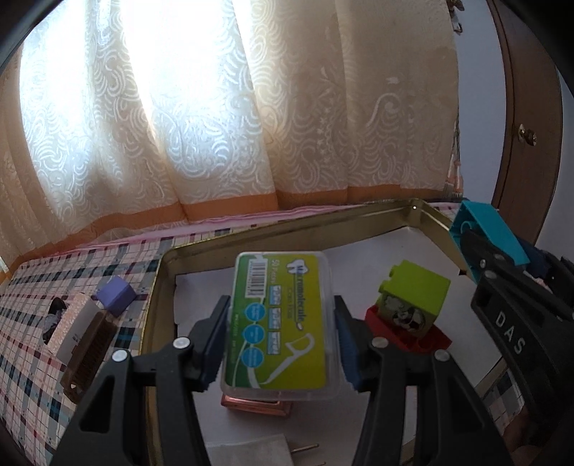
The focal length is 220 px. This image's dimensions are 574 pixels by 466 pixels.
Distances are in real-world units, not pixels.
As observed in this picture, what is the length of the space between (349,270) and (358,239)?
1.94 inches

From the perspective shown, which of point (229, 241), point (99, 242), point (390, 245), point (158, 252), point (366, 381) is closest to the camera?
point (366, 381)

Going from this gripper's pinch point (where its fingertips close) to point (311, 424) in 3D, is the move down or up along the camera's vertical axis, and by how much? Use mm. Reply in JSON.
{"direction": "down", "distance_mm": 75}

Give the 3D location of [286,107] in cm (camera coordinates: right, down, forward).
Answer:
(0.8, -17.2, 23.5)

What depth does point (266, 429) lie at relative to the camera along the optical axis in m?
0.100

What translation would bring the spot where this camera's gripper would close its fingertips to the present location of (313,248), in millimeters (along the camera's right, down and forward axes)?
(35, -31, 97)

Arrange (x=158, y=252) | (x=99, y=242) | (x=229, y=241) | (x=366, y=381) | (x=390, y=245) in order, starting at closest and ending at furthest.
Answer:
(x=366, y=381) < (x=229, y=241) < (x=390, y=245) < (x=158, y=252) < (x=99, y=242)

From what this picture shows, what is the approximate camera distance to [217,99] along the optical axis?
206 mm

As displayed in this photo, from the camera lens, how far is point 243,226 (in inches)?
11.46

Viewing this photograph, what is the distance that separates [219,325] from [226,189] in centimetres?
23.7

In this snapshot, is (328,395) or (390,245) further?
(390,245)

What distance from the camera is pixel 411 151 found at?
272 mm

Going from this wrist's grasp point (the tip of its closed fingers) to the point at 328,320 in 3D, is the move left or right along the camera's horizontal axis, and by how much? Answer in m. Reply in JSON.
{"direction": "right", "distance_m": 0.022}

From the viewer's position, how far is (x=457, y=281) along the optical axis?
6.60 inches

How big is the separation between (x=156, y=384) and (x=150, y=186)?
0.965 feet

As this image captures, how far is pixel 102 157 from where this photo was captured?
236 millimetres

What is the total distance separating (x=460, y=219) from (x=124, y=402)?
0.212 metres

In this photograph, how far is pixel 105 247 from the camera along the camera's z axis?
290 mm

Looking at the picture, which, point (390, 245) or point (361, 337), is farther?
point (390, 245)

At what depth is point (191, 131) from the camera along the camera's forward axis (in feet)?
0.750

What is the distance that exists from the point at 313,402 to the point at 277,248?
0.144 metres

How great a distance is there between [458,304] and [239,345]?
19.2cm

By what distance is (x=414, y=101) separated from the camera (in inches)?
8.54

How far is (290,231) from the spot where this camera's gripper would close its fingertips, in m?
0.095

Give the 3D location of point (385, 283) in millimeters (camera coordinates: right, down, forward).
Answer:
(65, 23, 124)

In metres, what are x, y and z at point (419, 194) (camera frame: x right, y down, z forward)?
(0.247, -0.089, 0.325)

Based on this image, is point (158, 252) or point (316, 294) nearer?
point (316, 294)
